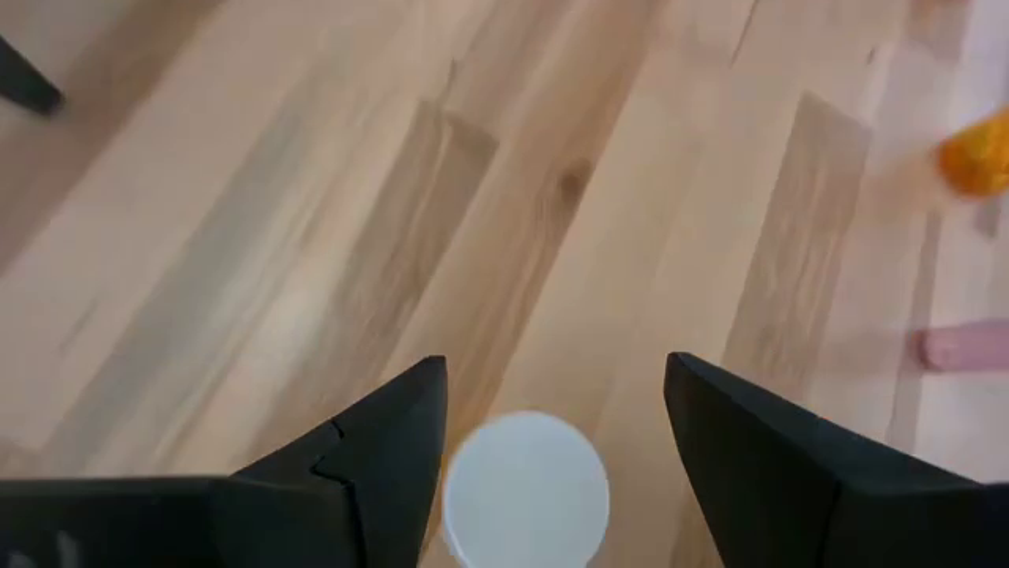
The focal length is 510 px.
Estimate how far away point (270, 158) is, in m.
0.20
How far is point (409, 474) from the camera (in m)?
0.08
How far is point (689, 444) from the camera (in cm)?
9.4
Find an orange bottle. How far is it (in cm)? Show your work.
Location: (975, 150)
Edges: (973, 127), (973, 196)
Span in pixels = 196 - 127 = 69 px
Real span ≈ 3.8 cm
Depth = focal length * real span / span in pixels = 510 * 3.8 / 69 = 28.1 cm
